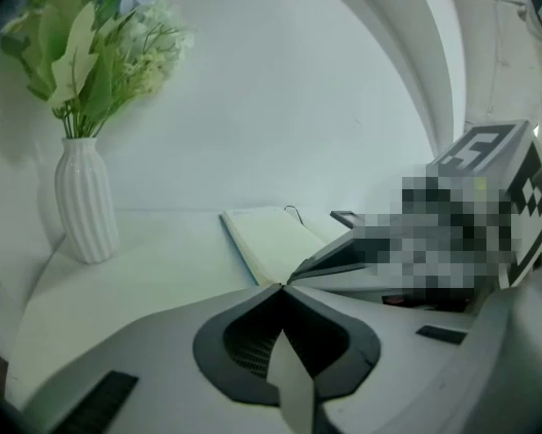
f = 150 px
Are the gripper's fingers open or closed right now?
They look closed, tips together
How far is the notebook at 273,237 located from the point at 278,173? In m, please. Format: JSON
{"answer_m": 0.142}
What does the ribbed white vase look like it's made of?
Ceramic, or something similar
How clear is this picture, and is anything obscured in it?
It is bright but a bit soft and hazy, and a patch on the right is pixelated.
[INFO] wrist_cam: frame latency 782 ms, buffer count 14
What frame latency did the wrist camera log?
782 ms
